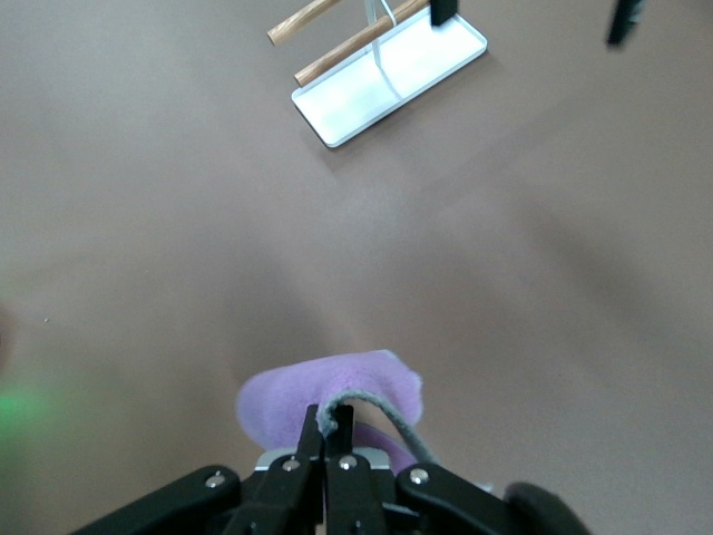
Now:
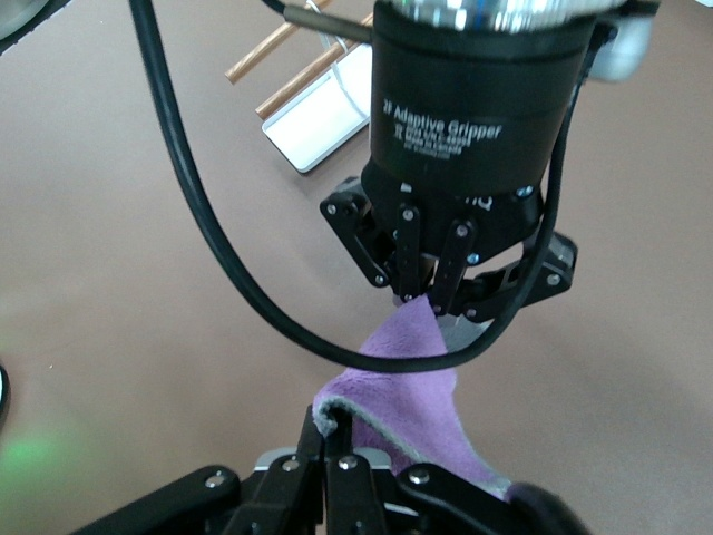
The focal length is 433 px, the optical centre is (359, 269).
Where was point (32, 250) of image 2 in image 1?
[33, 195]
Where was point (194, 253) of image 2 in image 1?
[209, 218]
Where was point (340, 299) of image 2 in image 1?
[360, 281]
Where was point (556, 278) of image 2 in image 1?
moved
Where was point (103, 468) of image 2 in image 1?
[97, 429]
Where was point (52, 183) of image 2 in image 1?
[59, 127]
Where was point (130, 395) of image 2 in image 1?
[131, 356]
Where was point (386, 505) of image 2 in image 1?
on the gripper
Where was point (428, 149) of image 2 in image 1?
moved
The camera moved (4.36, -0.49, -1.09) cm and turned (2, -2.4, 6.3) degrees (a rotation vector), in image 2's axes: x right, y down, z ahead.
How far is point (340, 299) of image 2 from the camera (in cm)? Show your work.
Same point in image 1: (360, 281)
Lens distortion: small
Without the rotation = (360, 281) rotated by (-2, 2.4, -6.3) degrees = (380, 295)
Parallax in x = 380 - 340 = 40 px
Pixels from centre = 380 - 359 = 21 px
Depth = (focal length · move right - pixels from centre · move ahead) / parallax = (433 · 4.36 - 21 · (-1.09)) / 40 = (1887.88 - (-22.89)) / 40 = 1910.77 / 40 = 47.8 cm
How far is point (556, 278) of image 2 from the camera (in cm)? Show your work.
Same point in image 1: it moved, so can't triangulate
Depth by eye ≈ 20.7 cm
